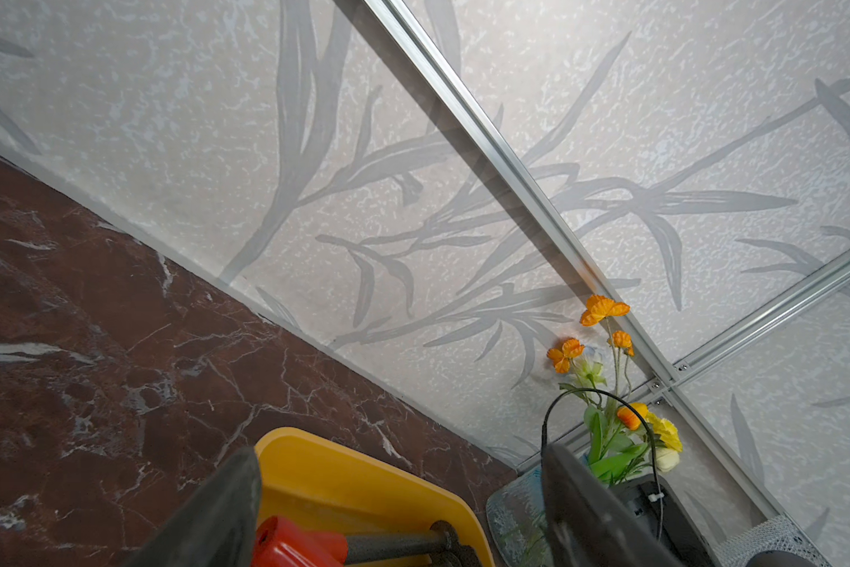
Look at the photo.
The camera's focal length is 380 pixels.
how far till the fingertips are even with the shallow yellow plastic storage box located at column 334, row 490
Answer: 19.6 cm
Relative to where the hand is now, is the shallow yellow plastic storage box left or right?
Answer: left
